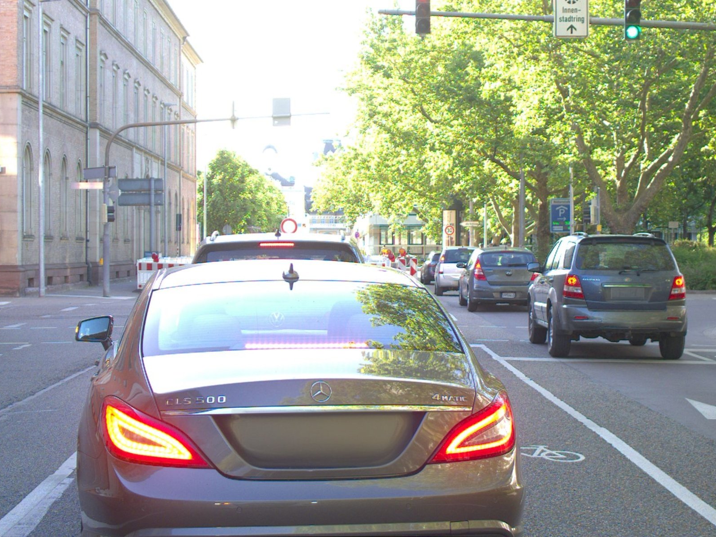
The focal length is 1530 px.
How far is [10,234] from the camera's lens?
4436 centimetres

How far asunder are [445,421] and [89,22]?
50.1 meters

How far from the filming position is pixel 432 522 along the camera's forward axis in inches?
223

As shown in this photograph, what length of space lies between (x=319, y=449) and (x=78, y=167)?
48.1 m

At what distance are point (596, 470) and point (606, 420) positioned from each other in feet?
9.97

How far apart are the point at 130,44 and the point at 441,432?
57.9 metres

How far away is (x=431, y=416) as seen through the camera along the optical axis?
18.8 feet

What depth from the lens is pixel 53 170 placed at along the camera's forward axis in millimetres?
44510

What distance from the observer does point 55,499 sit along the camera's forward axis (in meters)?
9.32

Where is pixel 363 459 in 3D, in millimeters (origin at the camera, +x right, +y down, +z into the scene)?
(20, 714, 5779)

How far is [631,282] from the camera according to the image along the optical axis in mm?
20409

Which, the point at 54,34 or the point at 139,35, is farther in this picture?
the point at 139,35

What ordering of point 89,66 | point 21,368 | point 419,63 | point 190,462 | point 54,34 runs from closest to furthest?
point 190,462
point 21,368
point 54,34
point 89,66
point 419,63

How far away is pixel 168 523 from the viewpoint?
5.59m

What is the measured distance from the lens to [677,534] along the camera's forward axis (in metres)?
8.21

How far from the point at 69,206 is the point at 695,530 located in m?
43.4

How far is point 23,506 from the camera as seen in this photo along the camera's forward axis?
9.09 meters

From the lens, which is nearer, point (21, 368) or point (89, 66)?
point (21, 368)

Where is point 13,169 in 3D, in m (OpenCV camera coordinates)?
(-9.92, -2.82, 44.08)

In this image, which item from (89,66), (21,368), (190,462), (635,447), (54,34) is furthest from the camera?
(89,66)

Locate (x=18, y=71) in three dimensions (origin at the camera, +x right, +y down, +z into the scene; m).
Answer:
(-9.79, -5.65, 44.17)

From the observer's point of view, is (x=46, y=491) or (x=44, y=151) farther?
(x=44, y=151)

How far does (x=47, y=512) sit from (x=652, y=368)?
12.2 m
